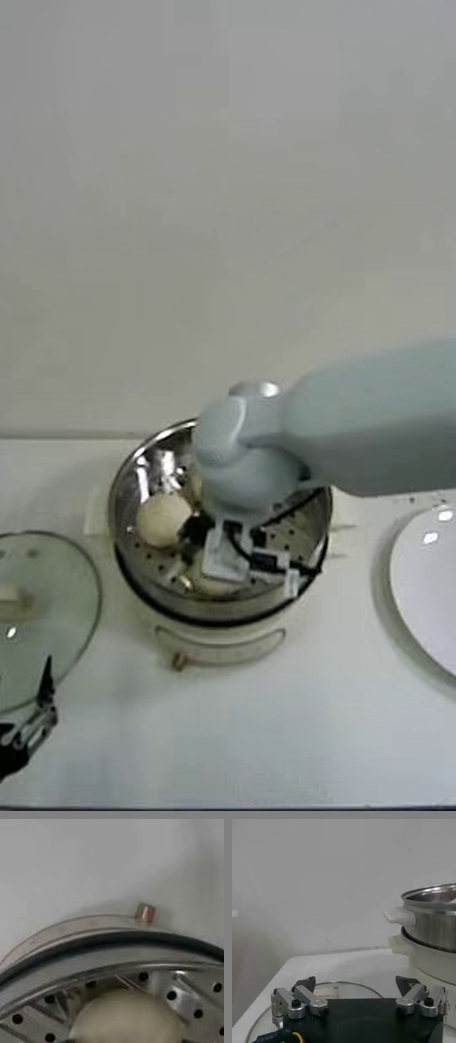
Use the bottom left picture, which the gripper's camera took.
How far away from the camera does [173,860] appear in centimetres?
37.7

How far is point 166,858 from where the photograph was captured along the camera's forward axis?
376 mm

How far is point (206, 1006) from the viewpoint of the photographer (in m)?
0.252

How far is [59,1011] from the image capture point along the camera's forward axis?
0.778 ft

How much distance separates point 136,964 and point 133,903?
0.694 ft

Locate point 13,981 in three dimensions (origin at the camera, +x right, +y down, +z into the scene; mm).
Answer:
(-59, 30, 216)

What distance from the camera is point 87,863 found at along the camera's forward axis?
36.4 cm

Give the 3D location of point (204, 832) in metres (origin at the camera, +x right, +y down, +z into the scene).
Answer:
(0.094, -0.098, 0.379)

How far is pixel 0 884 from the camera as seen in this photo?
35.3 cm

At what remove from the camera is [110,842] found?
14.36 inches

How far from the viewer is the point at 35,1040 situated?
23.7 centimetres

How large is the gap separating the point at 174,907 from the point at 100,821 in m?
0.113

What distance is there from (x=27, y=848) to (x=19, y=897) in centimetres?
4.7

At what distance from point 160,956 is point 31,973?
7.1 cm

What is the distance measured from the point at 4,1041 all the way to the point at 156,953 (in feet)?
0.403

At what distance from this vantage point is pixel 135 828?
1.202ft

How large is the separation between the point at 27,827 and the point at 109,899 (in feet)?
0.339

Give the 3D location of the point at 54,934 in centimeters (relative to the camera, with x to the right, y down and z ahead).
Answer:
(-5.6, 0.4, 35.7)
